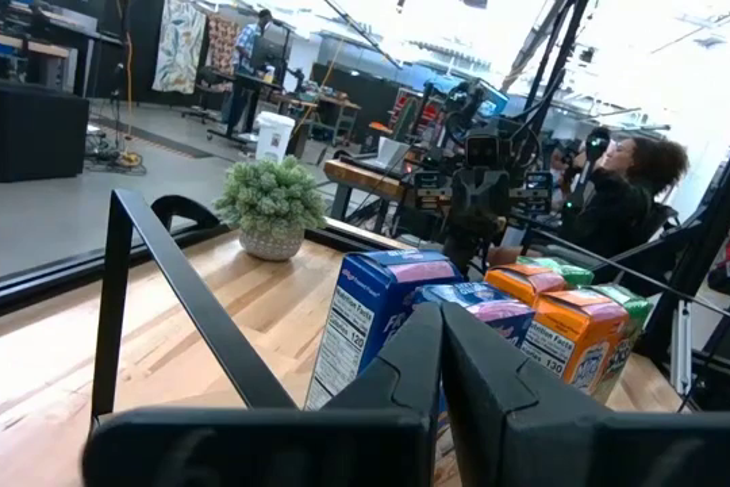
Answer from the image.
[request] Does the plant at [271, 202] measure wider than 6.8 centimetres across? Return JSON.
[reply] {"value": true}
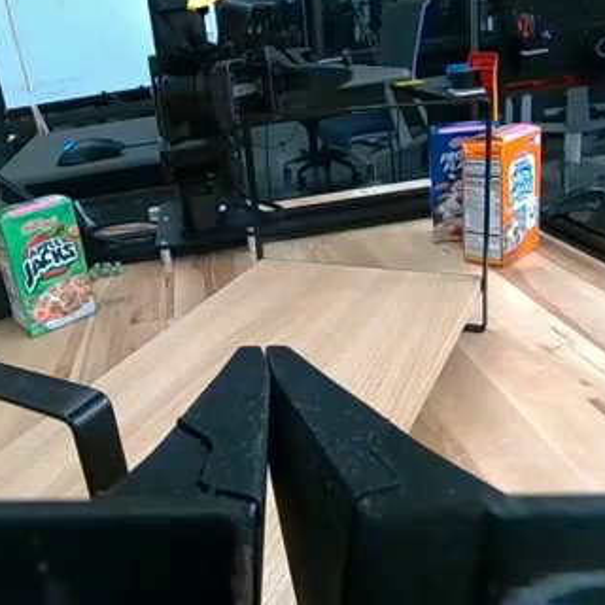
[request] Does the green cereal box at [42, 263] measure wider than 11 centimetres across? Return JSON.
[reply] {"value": false}
